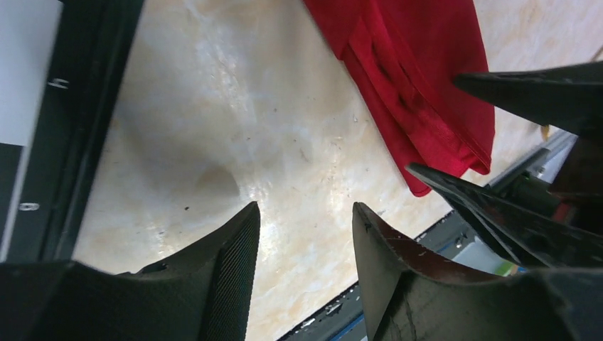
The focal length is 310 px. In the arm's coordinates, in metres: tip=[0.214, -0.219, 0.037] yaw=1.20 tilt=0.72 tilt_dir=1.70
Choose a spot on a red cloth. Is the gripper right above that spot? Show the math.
Red cloth: at (407, 42)
Spot straight below the gripper: (277, 186)
Offset right in the picture ≈ 0.083 m
Offset up in the picture ≈ 0.066 m
Picture right, in the arm's axes = (cos(yaw), sin(yaw)) = (cos(1.20), sin(1.20)) = (0.362, 0.932)
Picture up, in the arm's axes = (-sin(yaw), cos(yaw)) = (-0.932, 0.362)
Move = offset right × picture right + offset up × picture up = 0.083 × (0.362, 0.932) + 0.066 × (-0.932, 0.362) = (-0.031, 0.101) m
Target = tip + move = (0.214, -0.219) + (-0.031, 0.101) = (0.183, -0.118) m
Length of the move = √((-0.031)² + 0.101²) = 0.106 m
Lined up (within 0.02 m)? 0.106 ≥ 0.02, so no
